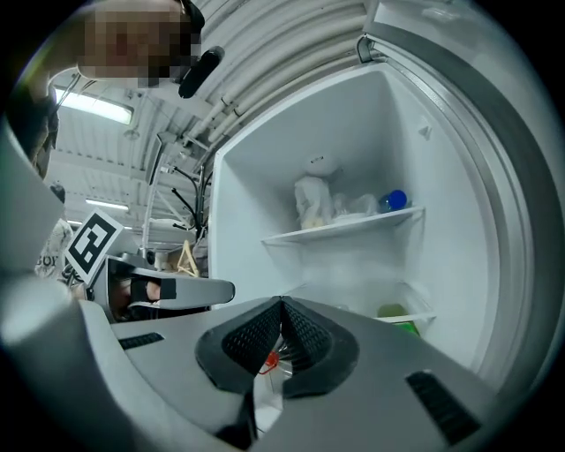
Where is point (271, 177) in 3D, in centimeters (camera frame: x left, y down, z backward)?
(3.5, -16.8, -42.6)

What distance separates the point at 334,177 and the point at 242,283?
1.460 feet

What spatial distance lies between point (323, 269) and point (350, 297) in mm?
160

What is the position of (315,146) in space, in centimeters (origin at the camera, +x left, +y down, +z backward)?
(-8.6, -21.1, -30.6)

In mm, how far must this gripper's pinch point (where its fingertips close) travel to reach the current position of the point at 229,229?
249

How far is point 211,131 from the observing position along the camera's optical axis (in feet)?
4.08

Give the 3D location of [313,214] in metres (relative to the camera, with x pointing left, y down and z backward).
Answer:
(-0.102, -0.043, -0.421)

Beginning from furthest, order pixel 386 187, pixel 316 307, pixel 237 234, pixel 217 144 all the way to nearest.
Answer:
pixel 217 144 → pixel 386 187 → pixel 237 234 → pixel 316 307

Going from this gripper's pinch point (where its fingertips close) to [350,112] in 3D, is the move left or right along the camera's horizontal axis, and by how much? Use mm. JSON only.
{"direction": "right", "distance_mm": 150}

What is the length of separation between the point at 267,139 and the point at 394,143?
29.9cm

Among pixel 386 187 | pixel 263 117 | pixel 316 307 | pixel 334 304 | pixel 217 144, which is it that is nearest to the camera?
pixel 316 307

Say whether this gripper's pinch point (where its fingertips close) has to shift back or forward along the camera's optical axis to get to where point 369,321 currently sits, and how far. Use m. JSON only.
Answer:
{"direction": "back", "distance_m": 0.048}

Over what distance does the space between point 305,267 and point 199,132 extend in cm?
175.2

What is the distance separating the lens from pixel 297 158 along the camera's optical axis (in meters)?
0.35

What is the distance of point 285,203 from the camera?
559 millimetres

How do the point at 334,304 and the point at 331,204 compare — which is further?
the point at 334,304

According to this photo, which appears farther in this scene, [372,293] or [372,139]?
[372,293]

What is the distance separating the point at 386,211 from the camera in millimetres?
275

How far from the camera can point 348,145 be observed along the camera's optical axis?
297 millimetres

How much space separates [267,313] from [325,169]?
41.3cm

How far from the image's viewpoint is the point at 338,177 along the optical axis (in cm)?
44.3

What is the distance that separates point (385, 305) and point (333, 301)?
20.9cm

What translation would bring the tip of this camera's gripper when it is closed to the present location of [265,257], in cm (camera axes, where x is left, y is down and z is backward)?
(4.5, 3.6, -29.5)

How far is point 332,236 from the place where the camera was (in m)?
0.49

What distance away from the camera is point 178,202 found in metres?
1.30

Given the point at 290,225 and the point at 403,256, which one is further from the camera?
the point at 290,225

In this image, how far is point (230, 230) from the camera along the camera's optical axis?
0.32m
